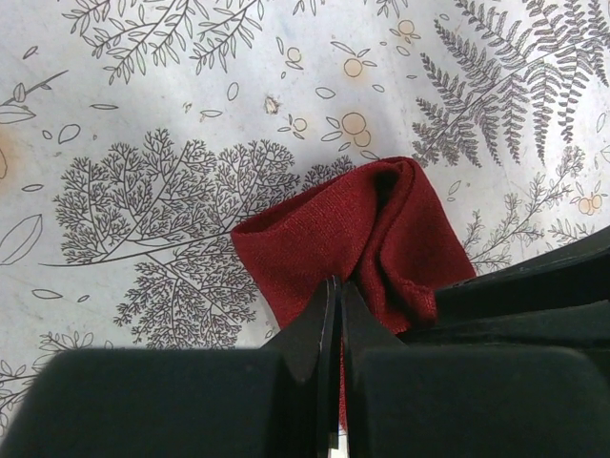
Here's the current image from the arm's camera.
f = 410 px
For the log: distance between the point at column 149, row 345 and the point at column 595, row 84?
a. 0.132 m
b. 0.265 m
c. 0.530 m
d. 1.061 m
b
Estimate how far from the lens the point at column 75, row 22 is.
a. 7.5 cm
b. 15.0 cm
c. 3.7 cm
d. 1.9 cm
b
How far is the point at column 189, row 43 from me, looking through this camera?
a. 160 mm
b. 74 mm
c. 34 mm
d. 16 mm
a
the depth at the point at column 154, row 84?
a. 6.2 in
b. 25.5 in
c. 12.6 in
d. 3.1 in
a
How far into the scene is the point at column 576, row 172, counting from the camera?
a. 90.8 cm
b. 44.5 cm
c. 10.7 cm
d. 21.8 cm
d
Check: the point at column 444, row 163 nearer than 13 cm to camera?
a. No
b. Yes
a
